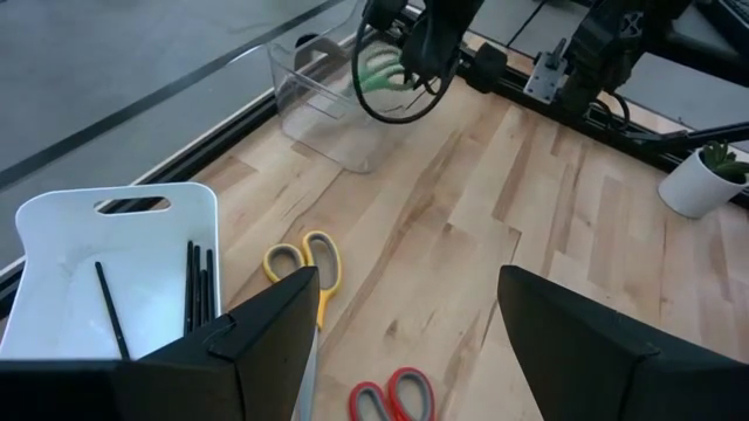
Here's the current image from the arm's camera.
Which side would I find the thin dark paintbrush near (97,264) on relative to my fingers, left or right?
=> left
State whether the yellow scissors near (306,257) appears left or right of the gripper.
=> left
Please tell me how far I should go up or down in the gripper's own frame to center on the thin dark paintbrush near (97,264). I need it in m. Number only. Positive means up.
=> -0.104
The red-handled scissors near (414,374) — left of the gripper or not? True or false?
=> False.
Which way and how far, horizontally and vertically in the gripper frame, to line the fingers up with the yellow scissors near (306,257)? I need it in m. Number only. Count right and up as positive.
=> (-0.084, -0.117)
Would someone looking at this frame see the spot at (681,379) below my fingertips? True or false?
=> True.
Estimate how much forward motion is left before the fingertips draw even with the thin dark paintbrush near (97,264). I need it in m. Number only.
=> 0.207
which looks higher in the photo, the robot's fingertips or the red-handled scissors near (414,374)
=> The robot's fingertips.
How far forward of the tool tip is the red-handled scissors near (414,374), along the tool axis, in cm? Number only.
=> 16.9
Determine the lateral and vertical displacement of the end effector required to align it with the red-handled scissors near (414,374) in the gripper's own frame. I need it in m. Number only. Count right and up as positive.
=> (0.022, -0.192)
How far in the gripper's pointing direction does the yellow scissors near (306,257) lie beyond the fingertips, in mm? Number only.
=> 249
